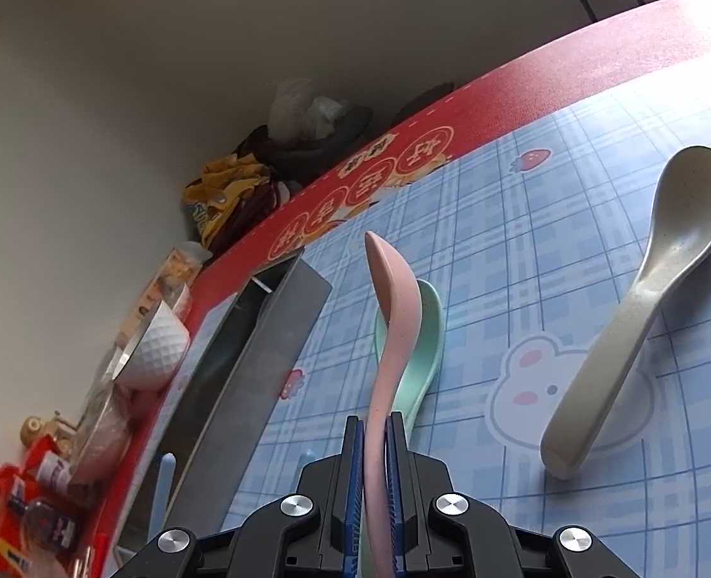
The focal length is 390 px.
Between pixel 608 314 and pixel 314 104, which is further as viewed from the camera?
pixel 314 104

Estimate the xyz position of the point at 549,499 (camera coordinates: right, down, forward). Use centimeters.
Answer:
(6.2, 6.6, 10.1)

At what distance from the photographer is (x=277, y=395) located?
26.3 cm

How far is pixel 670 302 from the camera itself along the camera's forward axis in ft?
0.362

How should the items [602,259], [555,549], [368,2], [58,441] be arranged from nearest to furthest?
[555,549]
[602,259]
[58,441]
[368,2]

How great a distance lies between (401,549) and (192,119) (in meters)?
1.431

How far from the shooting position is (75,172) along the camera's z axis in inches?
33.31

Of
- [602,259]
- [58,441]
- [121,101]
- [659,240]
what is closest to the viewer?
[659,240]

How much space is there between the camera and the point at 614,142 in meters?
0.185

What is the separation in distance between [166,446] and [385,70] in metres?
1.153

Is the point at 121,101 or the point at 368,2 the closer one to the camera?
the point at 368,2

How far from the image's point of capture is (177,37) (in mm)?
1088

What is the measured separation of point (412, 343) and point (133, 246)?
1.018 metres

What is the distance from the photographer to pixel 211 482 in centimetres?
21.4

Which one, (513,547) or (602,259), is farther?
(602,259)

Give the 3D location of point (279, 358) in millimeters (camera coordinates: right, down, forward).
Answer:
(-53, 48, 267)

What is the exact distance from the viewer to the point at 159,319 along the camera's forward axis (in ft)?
1.644

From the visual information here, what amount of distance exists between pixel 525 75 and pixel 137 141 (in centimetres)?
110.8

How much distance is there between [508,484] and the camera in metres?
0.116

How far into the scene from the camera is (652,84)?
187 mm

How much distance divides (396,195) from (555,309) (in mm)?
220

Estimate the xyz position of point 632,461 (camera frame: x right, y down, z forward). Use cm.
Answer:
(8.5, 5.0, 8.9)

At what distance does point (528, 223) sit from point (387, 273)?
0.105 m
